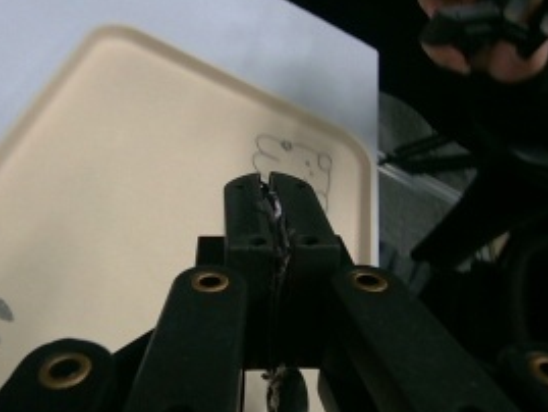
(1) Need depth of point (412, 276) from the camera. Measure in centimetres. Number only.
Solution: 47
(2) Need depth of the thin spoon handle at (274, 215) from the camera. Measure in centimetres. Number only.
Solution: 9
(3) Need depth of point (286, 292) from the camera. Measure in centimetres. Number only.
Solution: 8
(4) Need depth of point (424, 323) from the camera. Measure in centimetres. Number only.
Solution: 7
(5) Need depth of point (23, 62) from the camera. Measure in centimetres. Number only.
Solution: 31
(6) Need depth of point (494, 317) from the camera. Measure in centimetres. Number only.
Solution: 37
